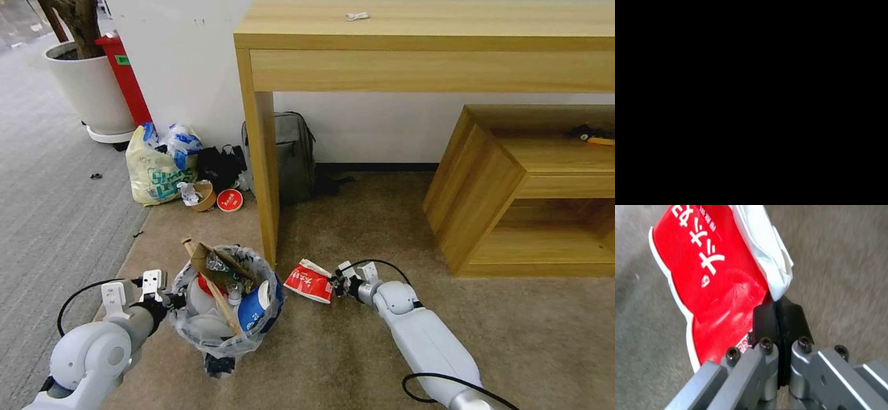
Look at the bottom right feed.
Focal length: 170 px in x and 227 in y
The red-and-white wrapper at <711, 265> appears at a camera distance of 16.5 cm.
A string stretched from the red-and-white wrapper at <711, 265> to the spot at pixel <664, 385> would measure 14.3 cm.
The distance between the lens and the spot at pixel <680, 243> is 17.3 cm.
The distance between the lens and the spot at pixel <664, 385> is 22.2 cm.
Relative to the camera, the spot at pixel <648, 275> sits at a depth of 28.8 cm.
